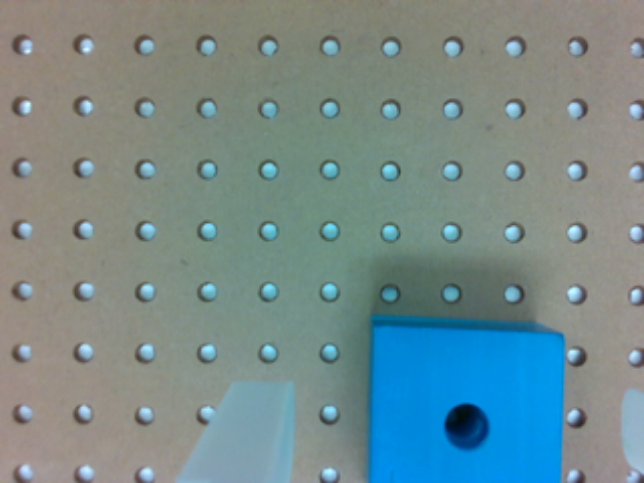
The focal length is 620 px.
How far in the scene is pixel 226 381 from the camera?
255mm

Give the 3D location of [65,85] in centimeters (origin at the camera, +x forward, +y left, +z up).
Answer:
(25.6, 10.6, 6.4)

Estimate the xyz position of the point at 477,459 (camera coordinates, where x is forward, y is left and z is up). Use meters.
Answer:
(0.225, -0.056, -0.079)

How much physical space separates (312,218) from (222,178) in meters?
0.041

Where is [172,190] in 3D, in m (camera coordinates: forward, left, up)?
(0.255, 0.062, 0.021)

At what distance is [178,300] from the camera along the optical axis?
0.255m

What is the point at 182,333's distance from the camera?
255 mm

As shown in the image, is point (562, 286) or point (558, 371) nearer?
point (558, 371)

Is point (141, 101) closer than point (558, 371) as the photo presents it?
No

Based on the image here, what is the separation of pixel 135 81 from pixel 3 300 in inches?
4.15

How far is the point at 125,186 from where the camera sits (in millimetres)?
255

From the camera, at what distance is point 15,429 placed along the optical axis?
25.7 cm

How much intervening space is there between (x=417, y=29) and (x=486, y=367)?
137 mm

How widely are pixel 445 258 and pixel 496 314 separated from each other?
3.1cm

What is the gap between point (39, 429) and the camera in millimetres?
257

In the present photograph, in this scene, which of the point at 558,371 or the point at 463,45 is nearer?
the point at 558,371

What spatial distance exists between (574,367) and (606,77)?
0.119m

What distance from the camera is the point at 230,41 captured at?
0.837 feet

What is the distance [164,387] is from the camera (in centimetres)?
25.5

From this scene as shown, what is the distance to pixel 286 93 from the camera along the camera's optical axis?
0.836 ft

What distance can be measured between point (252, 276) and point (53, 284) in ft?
0.269
